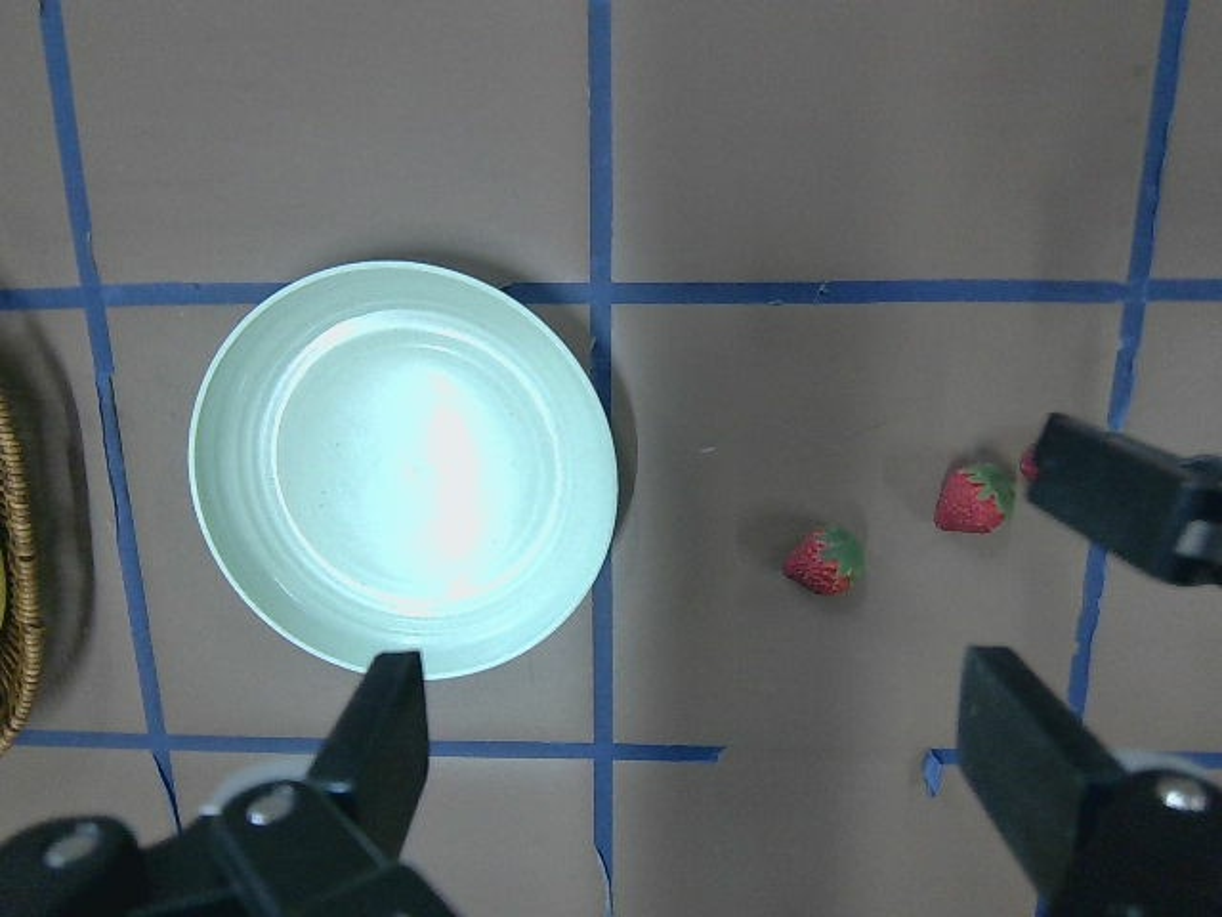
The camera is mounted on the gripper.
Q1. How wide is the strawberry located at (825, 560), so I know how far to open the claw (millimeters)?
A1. 30 mm or so.

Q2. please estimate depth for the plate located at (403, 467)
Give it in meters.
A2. Roughly 0.423 m.

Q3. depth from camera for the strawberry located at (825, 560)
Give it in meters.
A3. About 0.409 m from the camera.

